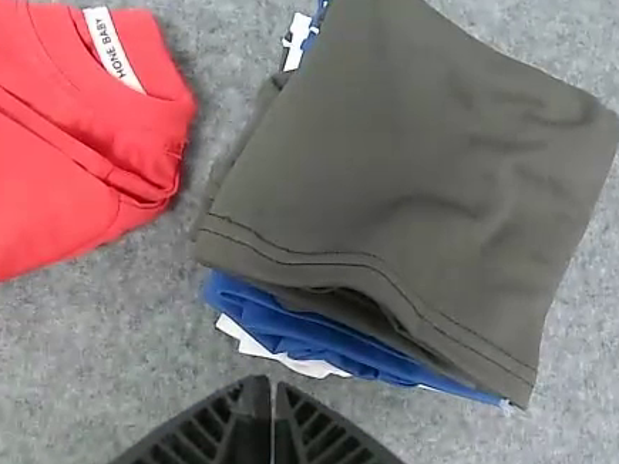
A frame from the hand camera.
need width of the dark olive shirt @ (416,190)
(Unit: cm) About 15.7 cm
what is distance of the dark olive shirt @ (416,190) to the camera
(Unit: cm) About 28.6 cm
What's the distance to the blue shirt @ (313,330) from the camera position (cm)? About 26.9 cm
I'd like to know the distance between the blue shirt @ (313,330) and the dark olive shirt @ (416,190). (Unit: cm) About 7.9 cm
